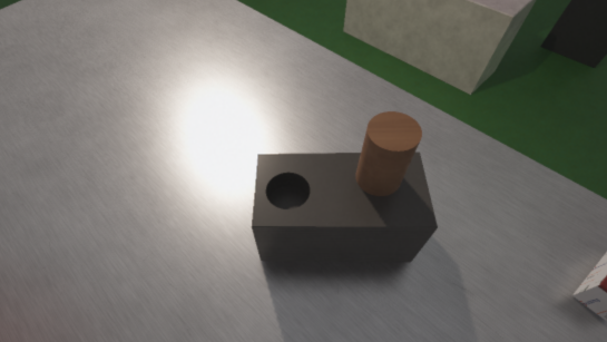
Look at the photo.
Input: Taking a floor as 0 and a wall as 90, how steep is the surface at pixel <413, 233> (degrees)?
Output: Approx. 89°.
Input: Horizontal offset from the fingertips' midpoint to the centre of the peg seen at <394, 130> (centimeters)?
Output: Approx. 13.7 centimetres.
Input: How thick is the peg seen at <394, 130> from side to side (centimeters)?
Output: Approx. 3.3 centimetres.
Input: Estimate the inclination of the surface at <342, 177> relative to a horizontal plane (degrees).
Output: Approx. 0°.
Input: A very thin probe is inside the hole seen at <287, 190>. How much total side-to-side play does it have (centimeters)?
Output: Approx. 3.3 centimetres.
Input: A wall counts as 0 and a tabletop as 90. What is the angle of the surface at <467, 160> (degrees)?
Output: Approx. 90°.
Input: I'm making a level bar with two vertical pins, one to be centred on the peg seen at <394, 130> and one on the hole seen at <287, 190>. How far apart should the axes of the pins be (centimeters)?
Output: Approx. 6.7 centimetres.
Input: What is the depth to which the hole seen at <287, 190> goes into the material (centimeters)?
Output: Approx. 1.8 centimetres.
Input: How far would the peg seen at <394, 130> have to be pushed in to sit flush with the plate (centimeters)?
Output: Approx. 4.9 centimetres.
